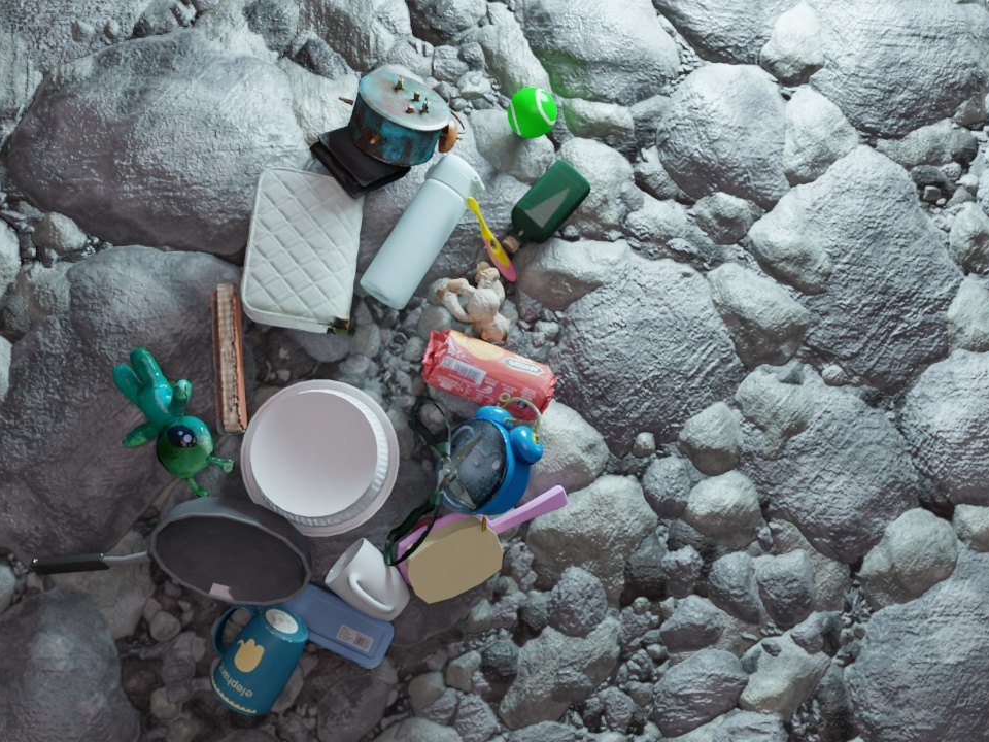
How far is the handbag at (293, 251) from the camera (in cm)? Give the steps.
Edge pixels: (314, 173), (291, 329)
Real size across the view ≈ 19.8 cm
Size in the image = √((314 - 291)² + (329 - 173)²) = 158 px
Focal length ≈ 950 px
Distance from the camera = focal length · real size / size in the image = 950 · 19.8 / 158 = 119.1 cm
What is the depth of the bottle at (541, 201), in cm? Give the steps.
Edge pixels: (579, 172), (505, 249)
Real size across the view ≈ 13.9 cm
Size in the image = √((579 - 505)² + (249 - 172)²) = 107 px
Distance from the camera = focal length · real size / size in the image = 950 · 13.9 / 107 = 123.4 cm
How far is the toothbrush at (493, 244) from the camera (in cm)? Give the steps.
Edge pixels: (466, 198), (513, 281)
Real size across the view ≈ 12.3 cm
Size in the image = √((513 - 466)² + (281 - 198)²) = 95 px
Distance from the camera = focal length · real size / size in the image = 950 · 12.3 / 95 = 123.0 cm
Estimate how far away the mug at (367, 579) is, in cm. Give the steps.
Edge pixels: (339, 557), (403, 609)
Real size across the view ≈ 9.9 cm
Size in the image = √((403 - 339)² + (609 - 557)²) = 82 px
Distance from the camera = focal length · real size / size in the image = 950 · 9.9 / 82 = 114.7 cm
